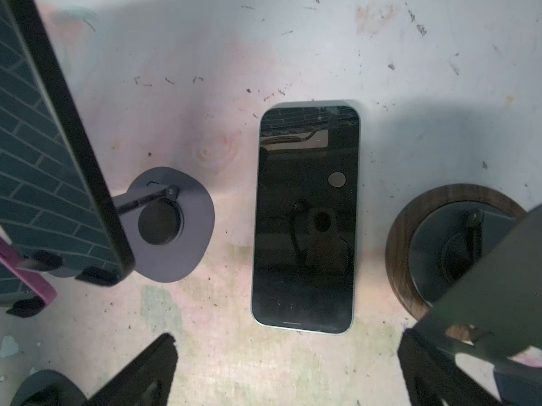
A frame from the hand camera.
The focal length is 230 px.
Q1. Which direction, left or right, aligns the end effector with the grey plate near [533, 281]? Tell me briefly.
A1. Going by the photo, right.

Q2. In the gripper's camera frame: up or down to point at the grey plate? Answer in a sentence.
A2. Camera frame says up.

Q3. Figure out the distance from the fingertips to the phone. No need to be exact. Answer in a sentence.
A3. Distance is 0.08 m.

